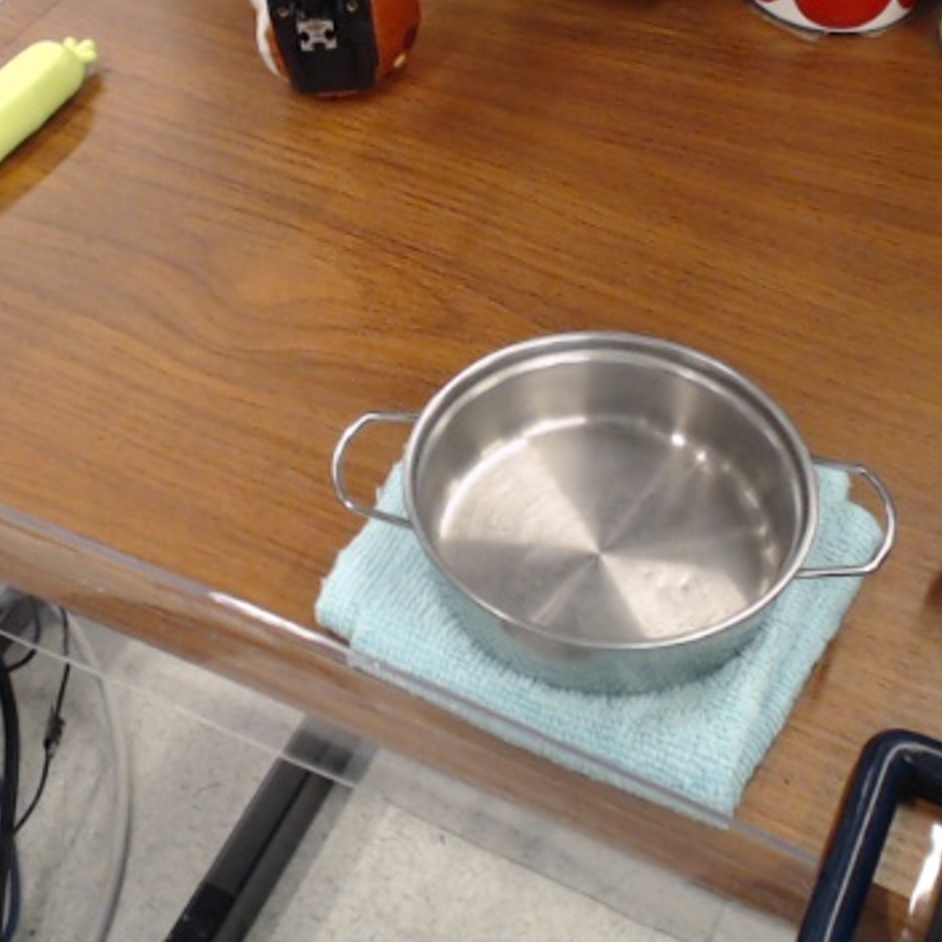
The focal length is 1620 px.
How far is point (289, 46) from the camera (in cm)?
47.7
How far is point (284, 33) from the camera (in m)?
0.473
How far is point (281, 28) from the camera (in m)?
0.471
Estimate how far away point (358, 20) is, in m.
0.471
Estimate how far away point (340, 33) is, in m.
0.474
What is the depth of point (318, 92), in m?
0.505
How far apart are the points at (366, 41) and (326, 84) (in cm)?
3.0
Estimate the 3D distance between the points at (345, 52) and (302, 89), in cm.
1.8
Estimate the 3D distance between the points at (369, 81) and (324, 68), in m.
0.015
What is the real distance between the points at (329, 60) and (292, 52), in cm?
1.8
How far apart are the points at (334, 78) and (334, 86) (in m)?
0.003
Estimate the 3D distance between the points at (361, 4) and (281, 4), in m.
0.023
